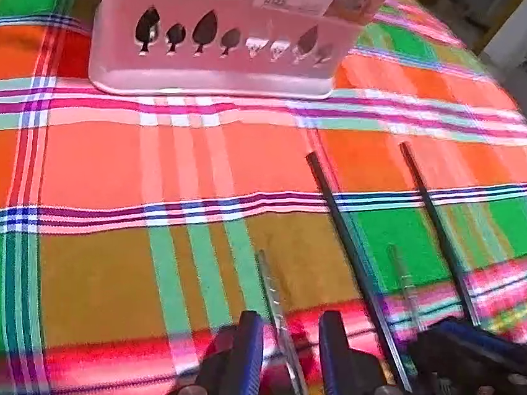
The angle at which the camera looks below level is 52 deg.
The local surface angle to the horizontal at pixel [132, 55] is 87 deg.
